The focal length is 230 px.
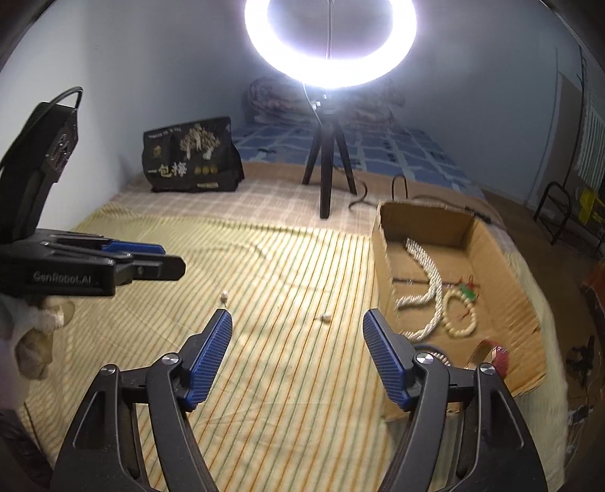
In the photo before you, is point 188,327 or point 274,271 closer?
point 188,327

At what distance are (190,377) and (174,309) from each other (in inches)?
8.03

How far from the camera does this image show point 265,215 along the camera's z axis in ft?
1.251

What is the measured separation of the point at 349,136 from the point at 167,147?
72.9 centimetres

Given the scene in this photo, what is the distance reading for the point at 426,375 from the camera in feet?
0.204

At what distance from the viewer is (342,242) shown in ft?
1.061

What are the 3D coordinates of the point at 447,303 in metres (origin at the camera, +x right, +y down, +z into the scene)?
(0.181, 0.063, 0.235)

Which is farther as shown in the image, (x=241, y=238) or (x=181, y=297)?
(x=241, y=238)

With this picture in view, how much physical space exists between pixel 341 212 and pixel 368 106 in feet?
2.688

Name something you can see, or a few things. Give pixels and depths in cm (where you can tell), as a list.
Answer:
- black tripod (325, 182): 37.3 cm
- cream bead bracelet (459, 316)
- box (382, 261)
- red watch (499, 358)
- white bead necklace (437, 289)

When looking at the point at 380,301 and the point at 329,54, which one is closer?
the point at 380,301

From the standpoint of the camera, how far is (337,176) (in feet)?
1.666

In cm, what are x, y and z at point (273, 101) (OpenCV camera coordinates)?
(-11.9, -72.9, 95.7)

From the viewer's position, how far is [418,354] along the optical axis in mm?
75

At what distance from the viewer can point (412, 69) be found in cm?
101.3

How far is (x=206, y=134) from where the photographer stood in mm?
396

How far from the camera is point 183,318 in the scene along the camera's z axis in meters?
0.230

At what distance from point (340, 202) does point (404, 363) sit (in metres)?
0.377
